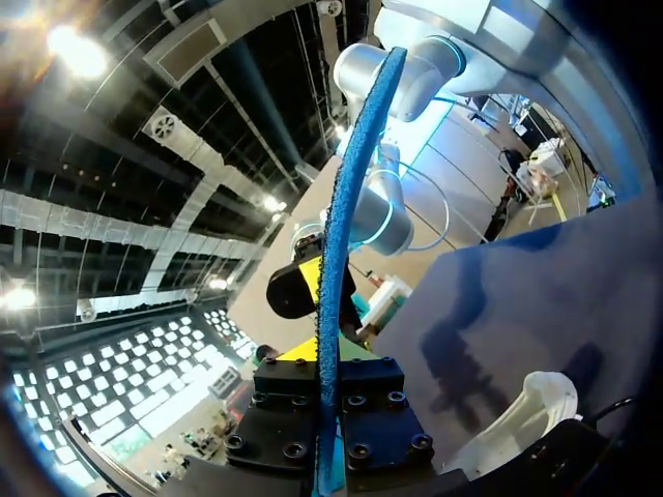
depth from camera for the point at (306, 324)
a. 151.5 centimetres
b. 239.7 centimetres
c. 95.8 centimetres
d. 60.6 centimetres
b
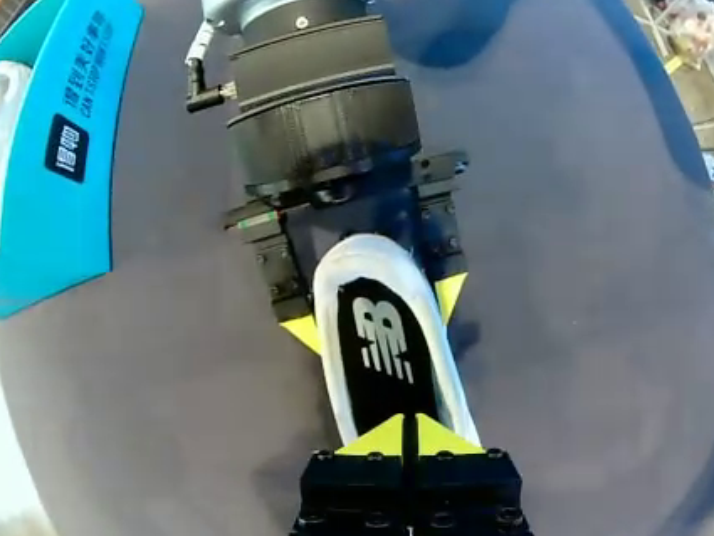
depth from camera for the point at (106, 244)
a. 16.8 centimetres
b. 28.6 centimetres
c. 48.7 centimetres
b
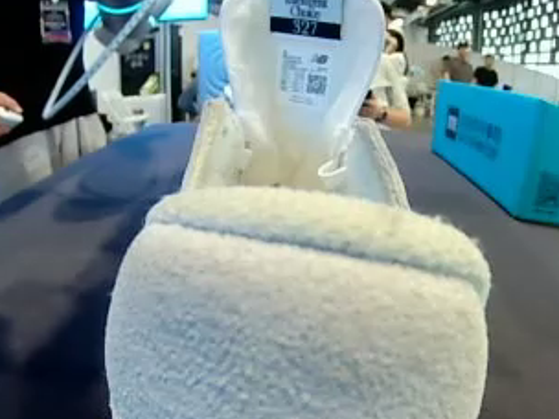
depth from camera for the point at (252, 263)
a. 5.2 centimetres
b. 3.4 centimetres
a
